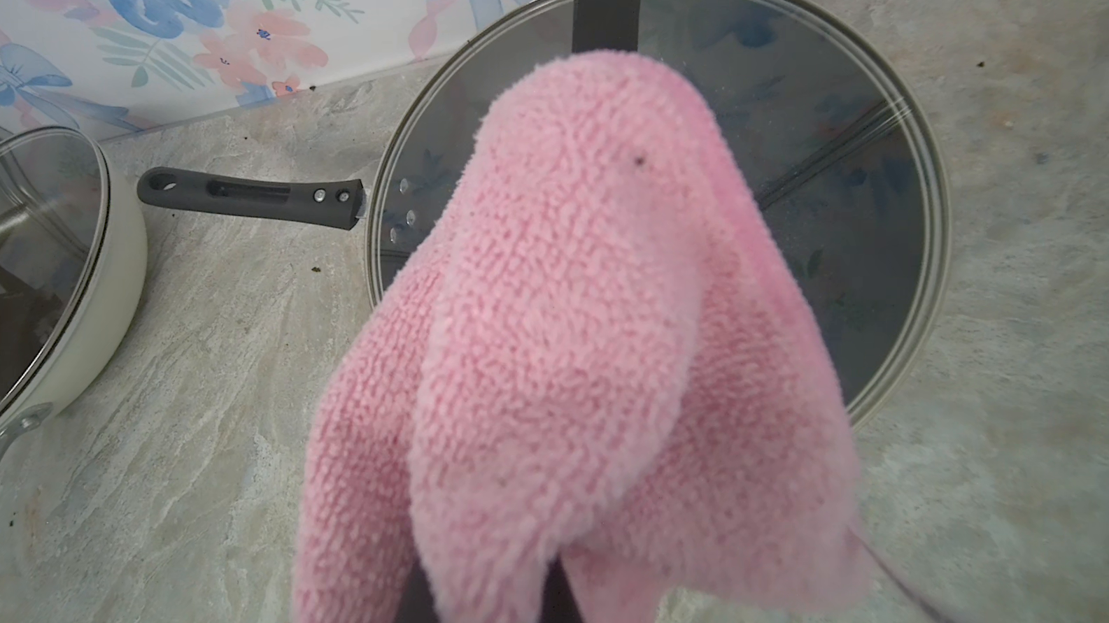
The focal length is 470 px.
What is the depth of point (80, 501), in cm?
41.1
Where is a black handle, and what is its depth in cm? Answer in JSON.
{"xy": [325, 203], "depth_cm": 33.6}
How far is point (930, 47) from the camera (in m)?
0.346
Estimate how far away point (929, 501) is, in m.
0.253
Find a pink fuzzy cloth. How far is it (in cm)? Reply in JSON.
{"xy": [581, 398], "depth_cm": 6.9}
